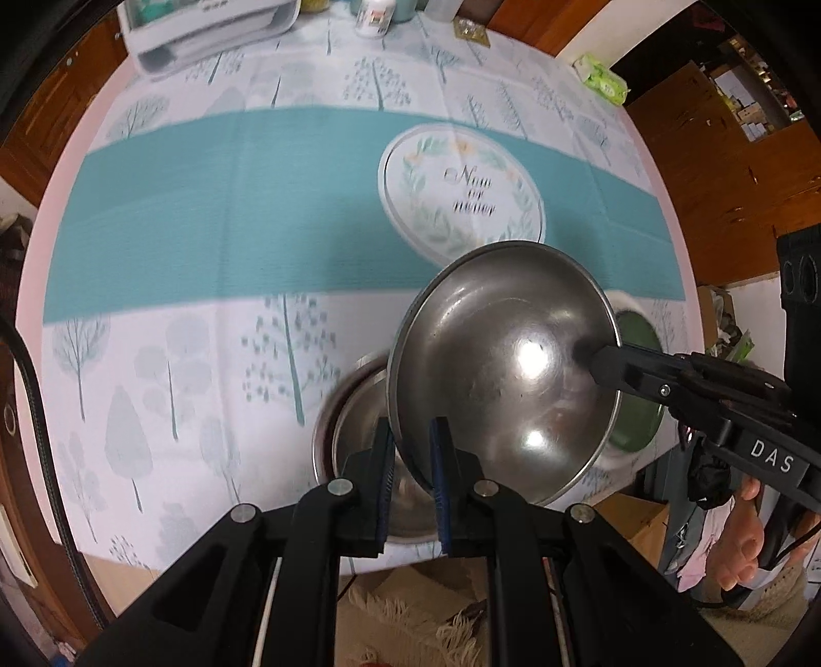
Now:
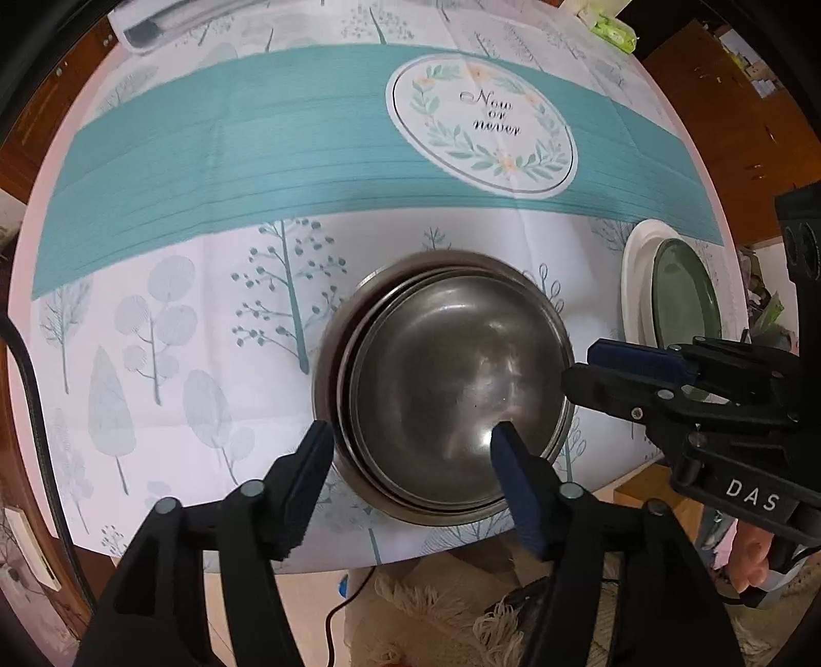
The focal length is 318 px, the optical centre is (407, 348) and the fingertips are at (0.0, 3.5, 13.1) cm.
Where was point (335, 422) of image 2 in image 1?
[329, 467]
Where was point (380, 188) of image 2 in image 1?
[366, 271]
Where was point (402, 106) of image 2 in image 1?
[392, 187]
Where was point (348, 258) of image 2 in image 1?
[338, 334]
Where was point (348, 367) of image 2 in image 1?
[341, 426]
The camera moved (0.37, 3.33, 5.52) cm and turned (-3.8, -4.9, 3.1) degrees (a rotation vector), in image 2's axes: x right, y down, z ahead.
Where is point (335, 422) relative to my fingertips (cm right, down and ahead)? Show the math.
In image 1: (329, 467)
Lens distortion: too large to triangulate
Estimated depth ≈ 13.8 cm
Right of the camera ≈ -3.3 cm
Down from the camera ≈ 3.3 cm
Offset = (right, down, depth) - fingertips = (-3.3, 3.3, 13.8) - (0.0, 3.5, 13.1) = (-3.3, -0.2, 0.7) cm
Would closing now pinch that exact spot? maybe
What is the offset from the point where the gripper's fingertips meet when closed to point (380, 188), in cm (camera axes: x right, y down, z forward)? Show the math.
In image 1: (366, 271)
Lens distortion: too large to triangulate
Estimated depth ≈ 20.7 cm
Right of the camera ≈ -2.0 cm
Down from the camera ≈ -11.6 cm
Offset = (right, down, depth) - fingertips = (-2.0, -11.6, 20.7) - (0.0, 3.5, 13.1) = (-2.0, -15.1, 7.6) cm
Would closing now pinch that exact spot? no
